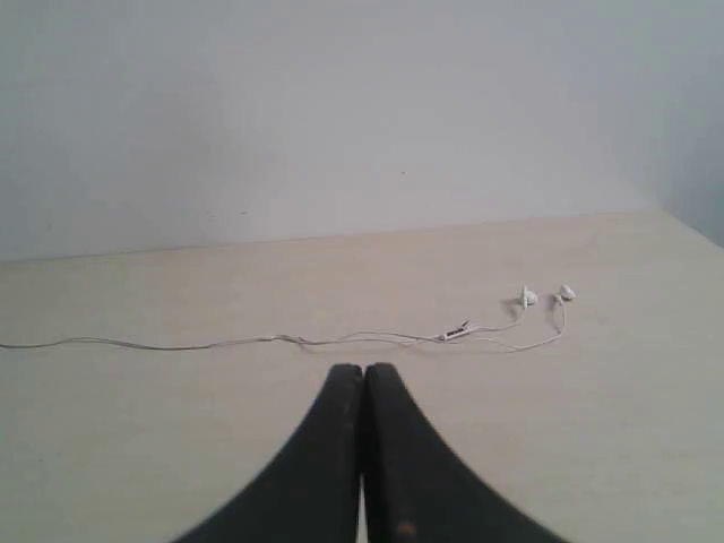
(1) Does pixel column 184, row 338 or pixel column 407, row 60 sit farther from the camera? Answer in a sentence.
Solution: Of pixel column 184, row 338 and pixel column 407, row 60, the one with the larger depth is pixel column 407, row 60.
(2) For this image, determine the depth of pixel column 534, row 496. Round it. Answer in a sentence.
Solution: The scene depth at pixel column 534, row 496 is 35 cm.
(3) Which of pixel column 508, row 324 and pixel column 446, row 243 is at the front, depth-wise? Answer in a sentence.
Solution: Depth-wise, of pixel column 508, row 324 and pixel column 446, row 243, the nearer is pixel column 508, row 324.
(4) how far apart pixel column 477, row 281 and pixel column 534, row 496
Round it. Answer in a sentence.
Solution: The vector from pixel column 477, row 281 to pixel column 534, row 496 has a length of 28 cm.
